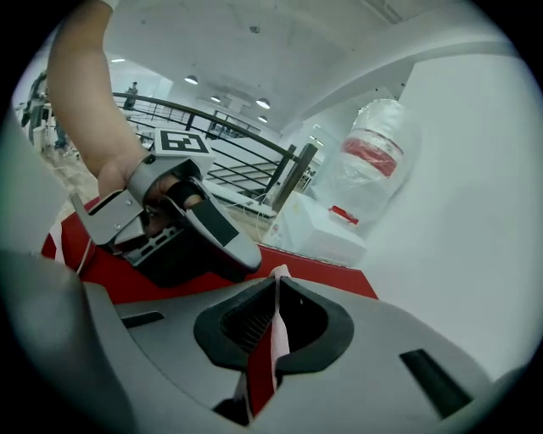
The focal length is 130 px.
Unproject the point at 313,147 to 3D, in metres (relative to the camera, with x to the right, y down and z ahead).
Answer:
(0.508, -0.937, 1.622)

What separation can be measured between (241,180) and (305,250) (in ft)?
7.005

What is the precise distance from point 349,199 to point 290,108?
4.806 m

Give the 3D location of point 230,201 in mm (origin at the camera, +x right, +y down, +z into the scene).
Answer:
(-688, -209, 1830)

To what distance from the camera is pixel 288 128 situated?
13.500 feet

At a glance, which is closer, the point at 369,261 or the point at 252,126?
the point at 369,261

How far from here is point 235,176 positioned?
2213 millimetres

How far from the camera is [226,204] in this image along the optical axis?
5.830ft

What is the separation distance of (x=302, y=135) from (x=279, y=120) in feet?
5.362

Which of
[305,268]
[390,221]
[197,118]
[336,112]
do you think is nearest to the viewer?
[305,268]

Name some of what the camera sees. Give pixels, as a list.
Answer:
- pink cloth (278,343)

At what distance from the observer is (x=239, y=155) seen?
205.1 centimetres

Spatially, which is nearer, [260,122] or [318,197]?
[318,197]

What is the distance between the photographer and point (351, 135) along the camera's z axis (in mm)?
350

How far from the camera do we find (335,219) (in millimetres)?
398

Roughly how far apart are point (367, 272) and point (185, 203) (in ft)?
1.821

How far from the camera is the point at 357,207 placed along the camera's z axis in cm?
36.4

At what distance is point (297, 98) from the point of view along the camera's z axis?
3.123 meters
